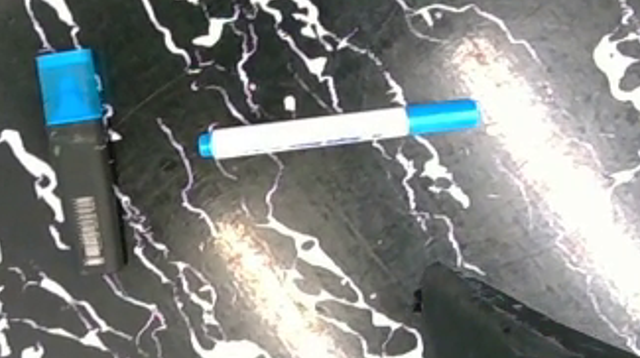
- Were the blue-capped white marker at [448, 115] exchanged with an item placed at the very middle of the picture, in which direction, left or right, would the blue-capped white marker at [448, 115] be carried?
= left
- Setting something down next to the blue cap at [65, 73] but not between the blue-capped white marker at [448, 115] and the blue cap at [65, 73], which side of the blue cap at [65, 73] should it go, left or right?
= left
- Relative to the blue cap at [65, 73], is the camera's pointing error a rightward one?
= yes
